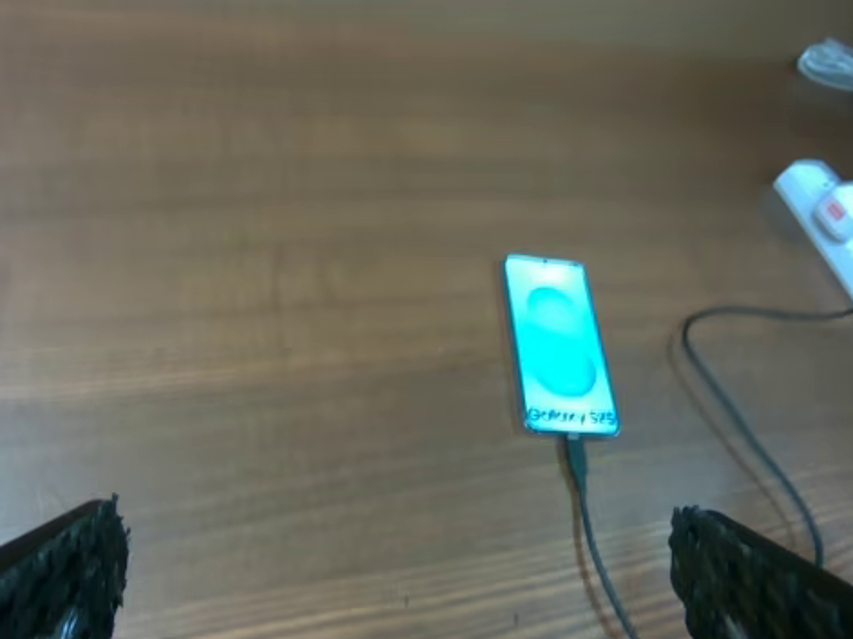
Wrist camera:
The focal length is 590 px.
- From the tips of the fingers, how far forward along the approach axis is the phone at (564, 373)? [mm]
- Around 289mm.
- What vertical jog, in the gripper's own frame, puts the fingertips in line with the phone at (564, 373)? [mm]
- Down: 140mm.
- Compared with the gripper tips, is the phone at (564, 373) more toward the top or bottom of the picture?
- Top.
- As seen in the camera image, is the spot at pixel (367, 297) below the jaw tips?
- No.
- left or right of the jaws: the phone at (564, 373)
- Right.
